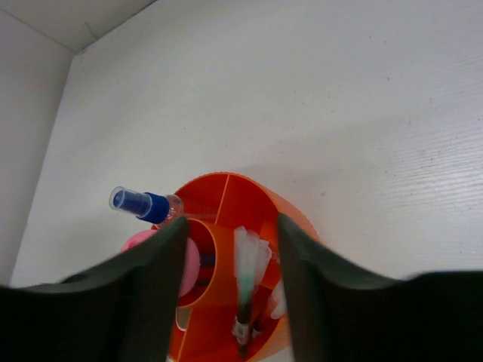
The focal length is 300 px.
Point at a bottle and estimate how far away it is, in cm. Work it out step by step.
Pixel: (155, 209)
Edge pixels: (109, 203), (182, 214)
Size in pixels = √((182 - 109)² + (214 - 203)²) = 74 px
Real size ≈ 5.6 cm
Depth = focal length × real size / size in pixels = 300 × 5.6 / 74 = 22.7 cm
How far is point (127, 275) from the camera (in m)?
0.076
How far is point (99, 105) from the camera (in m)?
0.613
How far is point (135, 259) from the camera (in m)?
0.090
